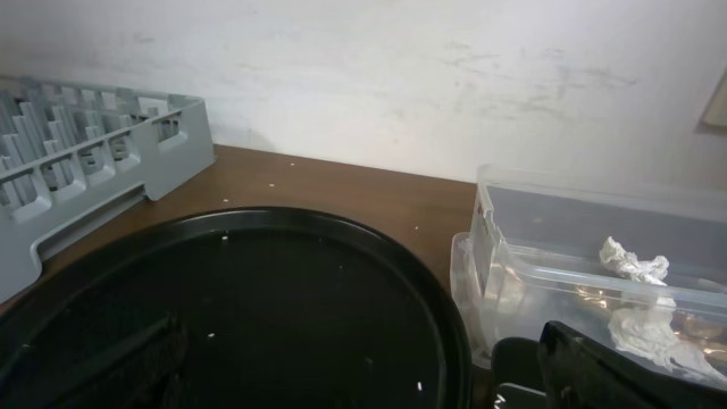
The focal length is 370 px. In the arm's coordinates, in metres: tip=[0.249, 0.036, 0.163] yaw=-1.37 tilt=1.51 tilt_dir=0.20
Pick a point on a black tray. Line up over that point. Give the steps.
Black tray: pixel (264, 307)
Going straight down, the gripper lands: below the picture
Gap right in the picture ~ -0.078 m
Gap up in the picture ~ 0.184 m
Picture right, in the arm's axes = (cos(yaw), sin(yaw)) = (cos(-1.37), sin(-1.37)) = (0.199, -0.980)
Picture up, in the arm's axes = (-sin(yaw), cos(yaw)) = (0.980, 0.199)
Move = gap right * picture right + gap up * picture up = -0.078 * (0.199, -0.980) + 0.184 * (0.980, 0.199) = (0.165, 0.113) m
Target = tip + move = (0.249, 0.036) + (0.165, 0.113) = (0.414, 0.149) m
Length of the move = sqrt(0.165**2 + 0.113**2) = 0.200 m
Lined up before the move (within 0.02 m)? 0.200 >= 0.02, so no
